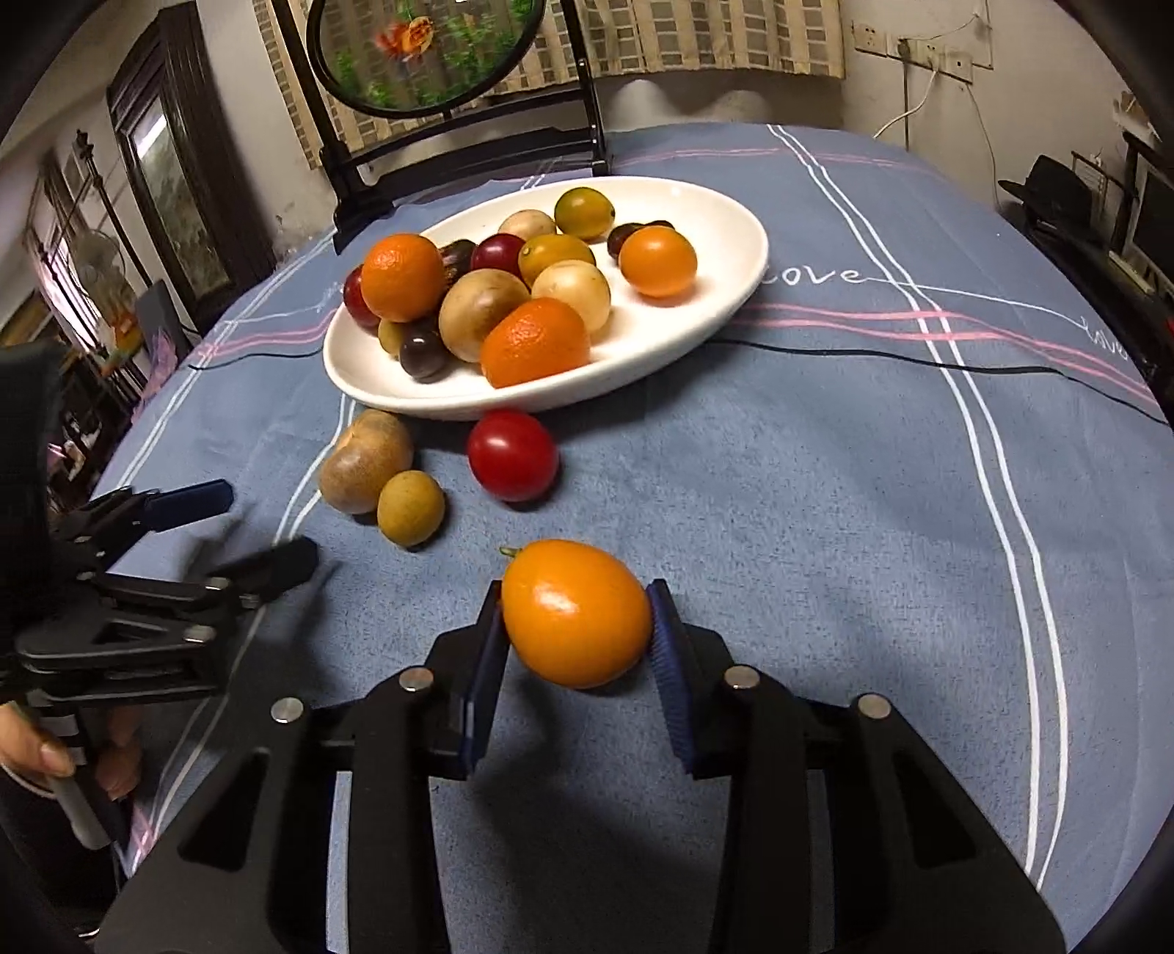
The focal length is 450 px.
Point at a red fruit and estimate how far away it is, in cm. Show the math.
Location: (513, 456)
Opposite edges: (478, 421), (548, 492)
Size in the image = sqrt((548 - 478)^2 + (492 - 421)^2) = 100 px
Physical size ≈ 3.4 cm
Distance from the camera = focal length * physical size / size in the image = 450 * 3.4 / 100 = 15.3 cm
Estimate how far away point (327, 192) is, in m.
1.08
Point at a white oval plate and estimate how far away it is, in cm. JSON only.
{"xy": [727, 221], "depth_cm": 22.4}
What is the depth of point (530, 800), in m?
0.10
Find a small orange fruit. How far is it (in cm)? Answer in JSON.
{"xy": [577, 613], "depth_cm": 9.5}
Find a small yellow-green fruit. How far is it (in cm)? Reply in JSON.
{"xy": [412, 508], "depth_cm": 14.9}
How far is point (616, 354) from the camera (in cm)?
19.7
